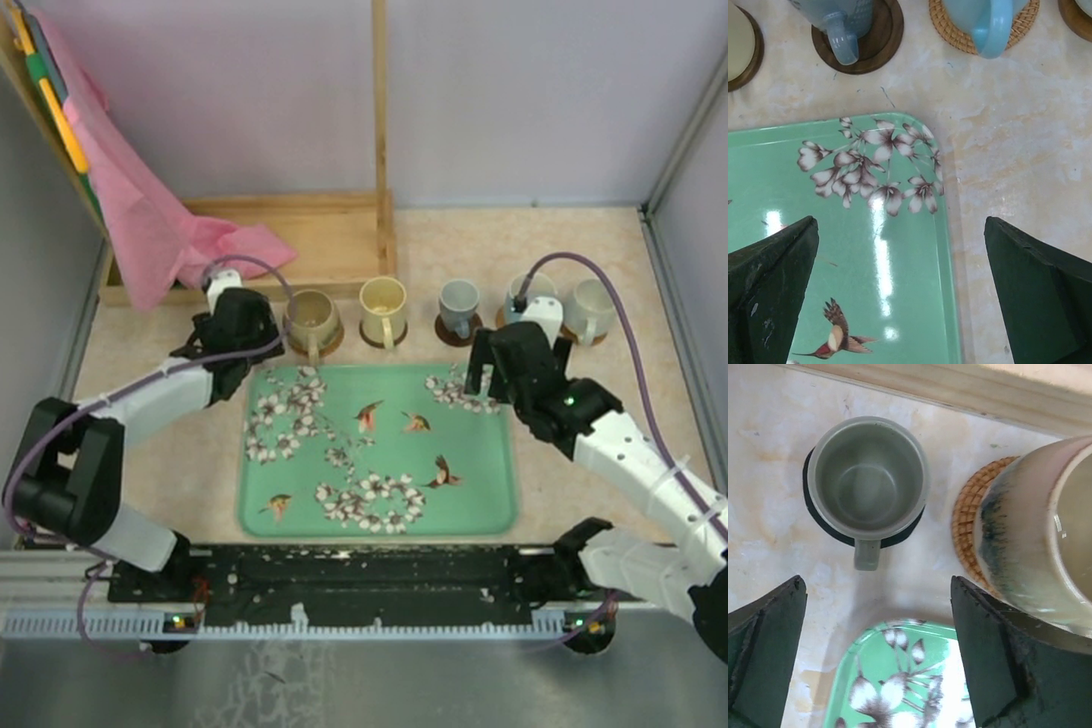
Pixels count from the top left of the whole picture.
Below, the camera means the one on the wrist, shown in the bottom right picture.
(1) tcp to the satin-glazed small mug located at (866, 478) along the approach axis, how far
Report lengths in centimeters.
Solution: 9 cm
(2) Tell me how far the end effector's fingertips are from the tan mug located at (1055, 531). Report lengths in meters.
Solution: 0.08 m
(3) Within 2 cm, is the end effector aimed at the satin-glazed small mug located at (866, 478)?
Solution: yes
